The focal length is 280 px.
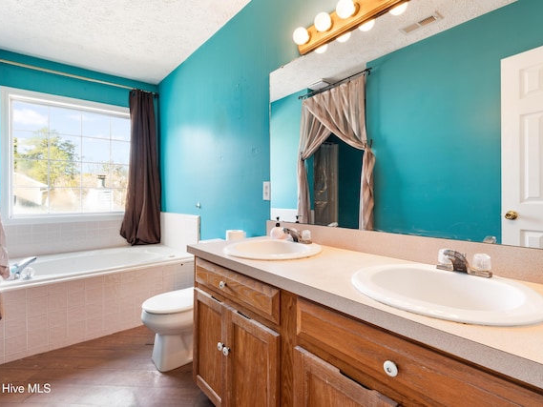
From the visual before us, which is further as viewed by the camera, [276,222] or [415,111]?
[276,222]

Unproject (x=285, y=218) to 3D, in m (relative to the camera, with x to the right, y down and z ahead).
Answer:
(0.09, 0.10, 1.78)

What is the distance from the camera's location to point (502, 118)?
3.04 ft

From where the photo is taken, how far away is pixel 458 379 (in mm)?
557

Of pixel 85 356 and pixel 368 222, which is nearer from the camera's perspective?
pixel 368 222

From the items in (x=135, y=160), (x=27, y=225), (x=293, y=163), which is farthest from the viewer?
(x=135, y=160)

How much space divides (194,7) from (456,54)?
1926mm

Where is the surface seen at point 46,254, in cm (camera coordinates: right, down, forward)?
(-235, 53, 294)

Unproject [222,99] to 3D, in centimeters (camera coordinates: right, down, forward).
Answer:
(-42, -89, 242)

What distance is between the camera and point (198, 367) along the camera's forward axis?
1474mm

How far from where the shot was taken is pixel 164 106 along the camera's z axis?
3493 millimetres

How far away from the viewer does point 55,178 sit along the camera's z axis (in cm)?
315

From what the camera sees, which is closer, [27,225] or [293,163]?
[293,163]

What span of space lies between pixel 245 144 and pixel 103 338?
1.90 meters

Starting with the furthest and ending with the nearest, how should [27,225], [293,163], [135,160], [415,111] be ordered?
[135,160]
[27,225]
[293,163]
[415,111]

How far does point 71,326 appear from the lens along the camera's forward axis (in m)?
2.13

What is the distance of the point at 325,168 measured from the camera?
154cm

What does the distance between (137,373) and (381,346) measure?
1763mm

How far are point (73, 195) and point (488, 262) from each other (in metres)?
3.78

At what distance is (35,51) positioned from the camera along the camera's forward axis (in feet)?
9.21

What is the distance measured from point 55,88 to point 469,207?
3.83 meters

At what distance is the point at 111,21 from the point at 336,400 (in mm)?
2956

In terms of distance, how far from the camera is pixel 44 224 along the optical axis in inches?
117
